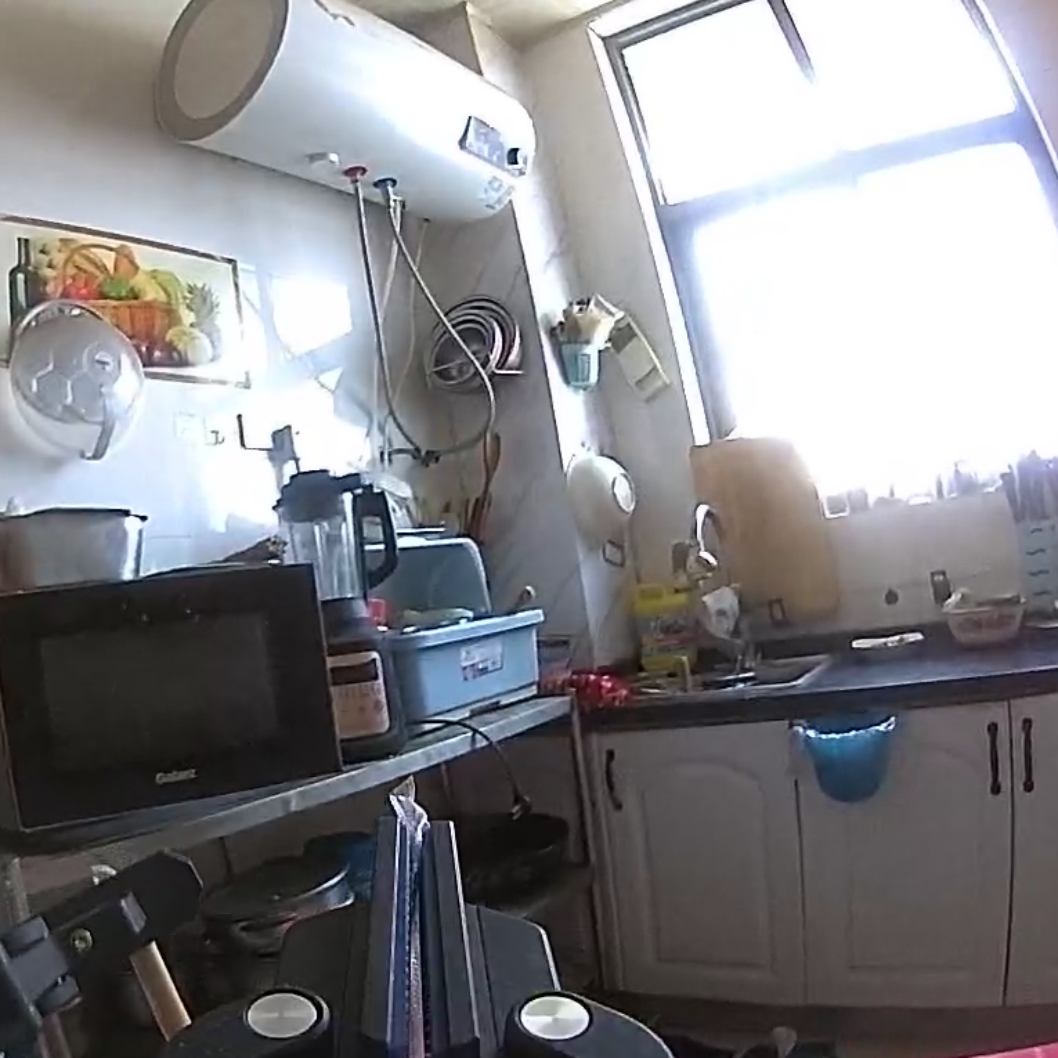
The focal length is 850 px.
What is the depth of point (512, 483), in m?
2.005
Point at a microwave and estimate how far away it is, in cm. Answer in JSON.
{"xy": [61, 706], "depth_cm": 85.9}
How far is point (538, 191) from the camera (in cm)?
205.7
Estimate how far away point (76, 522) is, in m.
0.909
